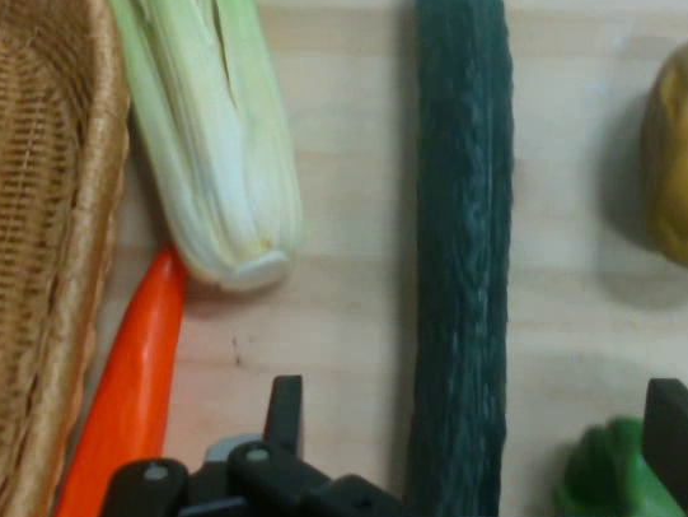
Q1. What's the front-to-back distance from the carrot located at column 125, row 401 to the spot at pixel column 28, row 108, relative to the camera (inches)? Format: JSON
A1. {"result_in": 2.3}

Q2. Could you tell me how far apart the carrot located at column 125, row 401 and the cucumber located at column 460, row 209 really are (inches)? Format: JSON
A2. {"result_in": 5.9}

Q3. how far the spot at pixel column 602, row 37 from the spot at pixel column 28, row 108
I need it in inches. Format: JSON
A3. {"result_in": 10.4}

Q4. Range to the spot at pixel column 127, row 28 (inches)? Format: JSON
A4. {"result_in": 13.5}

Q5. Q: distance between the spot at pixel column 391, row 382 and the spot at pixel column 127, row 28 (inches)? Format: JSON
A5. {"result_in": 7.6}

